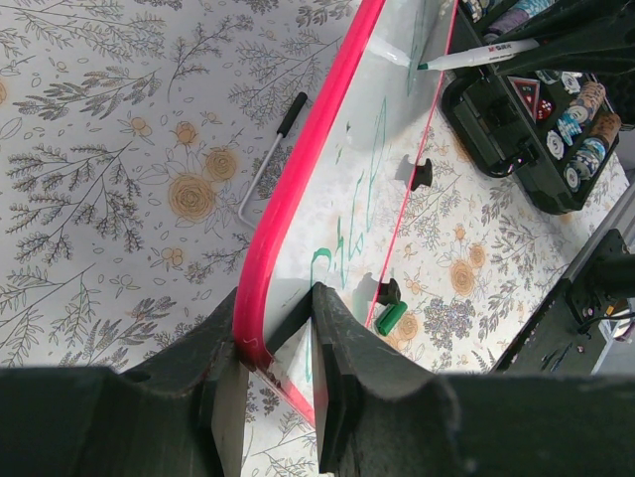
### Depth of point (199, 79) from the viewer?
Roughly 37cm.

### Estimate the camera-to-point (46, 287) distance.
Roughly 28cm.

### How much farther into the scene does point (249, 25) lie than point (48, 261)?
Roughly 13cm.

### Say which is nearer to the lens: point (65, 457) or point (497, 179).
Point (65, 457).

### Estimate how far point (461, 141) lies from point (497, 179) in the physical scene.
Roughly 8cm.

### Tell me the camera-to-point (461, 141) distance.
Roughly 55cm.

